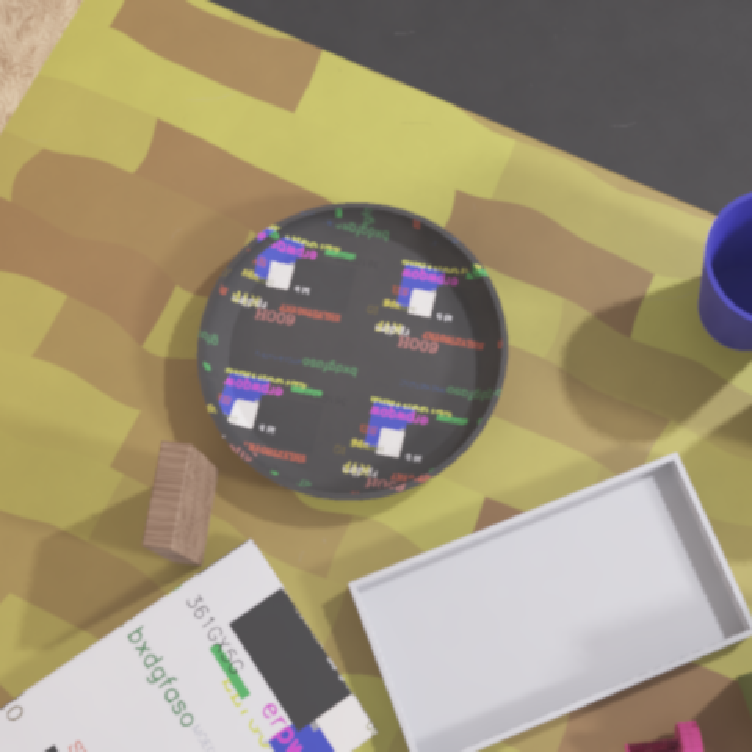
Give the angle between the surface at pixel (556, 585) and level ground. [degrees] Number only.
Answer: 0
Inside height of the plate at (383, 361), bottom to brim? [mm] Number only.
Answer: 18
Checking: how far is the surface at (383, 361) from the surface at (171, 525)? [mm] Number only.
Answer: 183
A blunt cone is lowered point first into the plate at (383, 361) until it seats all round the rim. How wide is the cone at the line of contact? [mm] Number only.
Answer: 193
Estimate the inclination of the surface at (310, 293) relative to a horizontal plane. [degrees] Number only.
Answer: 0
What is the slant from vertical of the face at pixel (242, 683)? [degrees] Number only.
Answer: 90
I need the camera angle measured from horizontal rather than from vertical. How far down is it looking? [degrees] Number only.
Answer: 74
